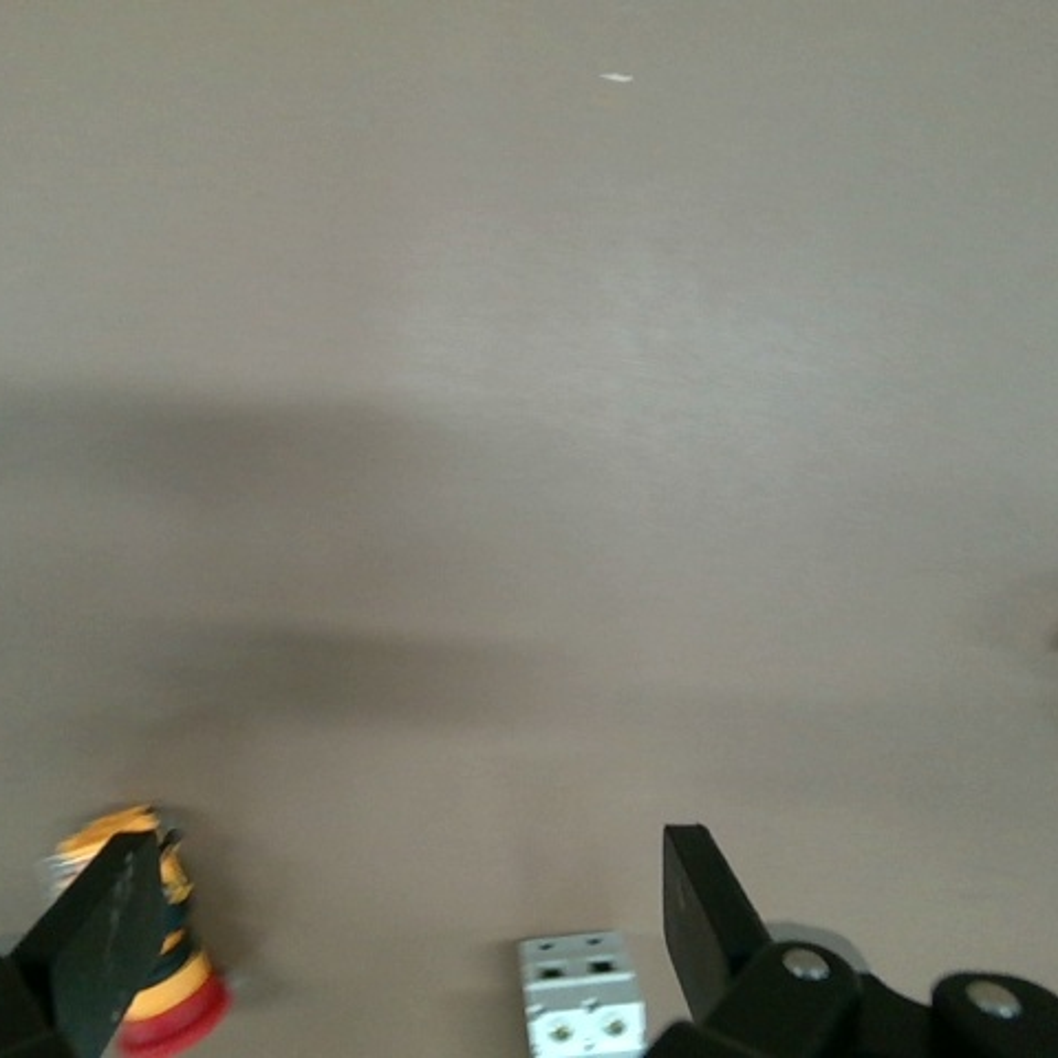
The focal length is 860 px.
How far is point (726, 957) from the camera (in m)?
0.113
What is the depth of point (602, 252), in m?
0.275
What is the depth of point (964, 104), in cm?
27.0
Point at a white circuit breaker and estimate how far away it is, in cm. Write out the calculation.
Position in the image: (583, 997)
Edge pixels: (526, 1003), (640, 992)
Size in pixels = sqrt((640 - 526)^2 + (1003 - 992)^2) = 115 px
Actual size: about 3.7 cm
Distance from the camera = focal length * actual size / size in pixels = 860 * 3.7 / 115 = 27.7 cm
